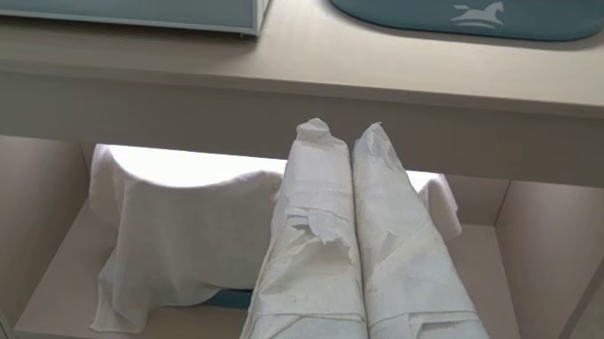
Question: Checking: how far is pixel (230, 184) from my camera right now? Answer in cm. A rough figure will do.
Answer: ~81 cm

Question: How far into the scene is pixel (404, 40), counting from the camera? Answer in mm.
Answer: ~627 mm

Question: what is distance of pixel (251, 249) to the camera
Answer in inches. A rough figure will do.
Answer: ~33 in

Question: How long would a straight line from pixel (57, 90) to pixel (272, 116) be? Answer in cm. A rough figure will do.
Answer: ~22 cm

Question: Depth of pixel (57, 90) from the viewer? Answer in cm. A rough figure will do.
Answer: ~58 cm

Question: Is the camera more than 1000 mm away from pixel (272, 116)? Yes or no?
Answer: no

